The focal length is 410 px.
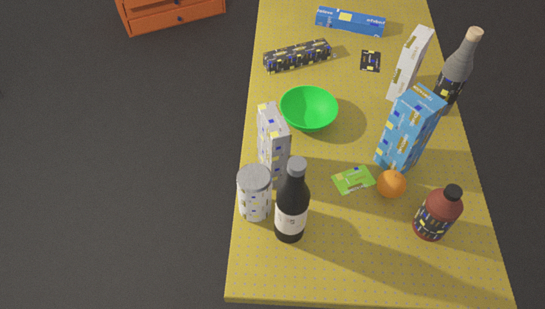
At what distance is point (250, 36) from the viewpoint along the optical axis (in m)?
2.381

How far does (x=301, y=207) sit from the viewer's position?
699 millimetres

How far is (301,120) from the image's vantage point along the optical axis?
996 mm

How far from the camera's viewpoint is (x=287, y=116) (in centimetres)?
98.8

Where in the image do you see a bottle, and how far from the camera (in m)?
(292,203), 0.690 m

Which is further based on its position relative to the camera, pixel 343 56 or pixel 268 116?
pixel 343 56

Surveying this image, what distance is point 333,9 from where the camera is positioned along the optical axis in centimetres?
121.3

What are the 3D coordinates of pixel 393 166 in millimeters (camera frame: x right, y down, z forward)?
(260, 26, 884)

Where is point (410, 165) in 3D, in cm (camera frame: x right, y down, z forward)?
(30.2, 2.3, 90.0)

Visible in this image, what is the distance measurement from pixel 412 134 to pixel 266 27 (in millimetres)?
613

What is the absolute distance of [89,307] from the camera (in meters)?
1.459

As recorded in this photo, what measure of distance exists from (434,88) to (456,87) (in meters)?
0.057

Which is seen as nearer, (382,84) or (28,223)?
(382,84)

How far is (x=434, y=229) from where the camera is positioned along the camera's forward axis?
0.779 m

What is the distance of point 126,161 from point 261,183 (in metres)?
1.259

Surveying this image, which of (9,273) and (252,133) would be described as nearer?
(252,133)

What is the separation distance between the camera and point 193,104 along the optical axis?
2.052 m

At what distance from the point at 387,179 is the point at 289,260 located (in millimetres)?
259

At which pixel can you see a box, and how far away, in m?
(409, 129), 0.788 m
